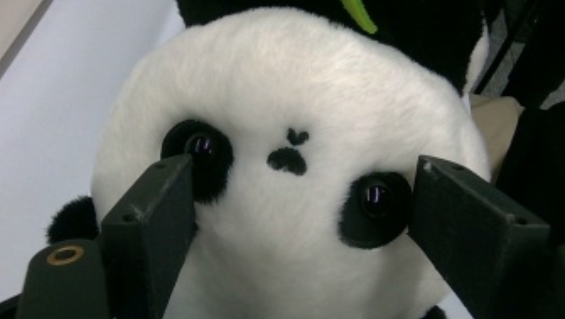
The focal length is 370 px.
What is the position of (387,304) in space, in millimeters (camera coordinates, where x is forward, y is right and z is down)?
(97, 27, 38)

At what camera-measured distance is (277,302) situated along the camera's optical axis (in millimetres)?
95

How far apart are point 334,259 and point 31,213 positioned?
0.174 m

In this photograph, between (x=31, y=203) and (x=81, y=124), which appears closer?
(x=31, y=203)

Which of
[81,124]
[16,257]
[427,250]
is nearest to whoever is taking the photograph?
[427,250]

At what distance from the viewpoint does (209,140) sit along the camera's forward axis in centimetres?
9.6

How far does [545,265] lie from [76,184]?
0.675 feet

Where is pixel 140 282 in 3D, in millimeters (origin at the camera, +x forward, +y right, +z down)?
(65, -25, 22)

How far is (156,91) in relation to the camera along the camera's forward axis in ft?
0.316

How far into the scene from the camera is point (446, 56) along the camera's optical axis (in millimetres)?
124

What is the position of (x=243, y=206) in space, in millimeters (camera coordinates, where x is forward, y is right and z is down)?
(93, -10, 12)

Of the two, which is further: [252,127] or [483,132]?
[483,132]

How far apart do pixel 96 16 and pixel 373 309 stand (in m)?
0.260

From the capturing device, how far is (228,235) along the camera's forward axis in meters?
0.095

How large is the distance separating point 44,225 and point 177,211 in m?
0.146

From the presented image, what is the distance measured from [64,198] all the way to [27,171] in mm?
29

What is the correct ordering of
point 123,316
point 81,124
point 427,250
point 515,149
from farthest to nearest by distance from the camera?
point 515,149 > point 81,124 > point 427,250 > point 123,316

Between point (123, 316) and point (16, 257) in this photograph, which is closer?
point (123, 316)

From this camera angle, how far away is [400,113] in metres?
0.091

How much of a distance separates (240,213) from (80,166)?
0.490 ft

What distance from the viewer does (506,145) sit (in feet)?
1.135

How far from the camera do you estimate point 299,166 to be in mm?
91

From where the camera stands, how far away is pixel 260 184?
9.2cm
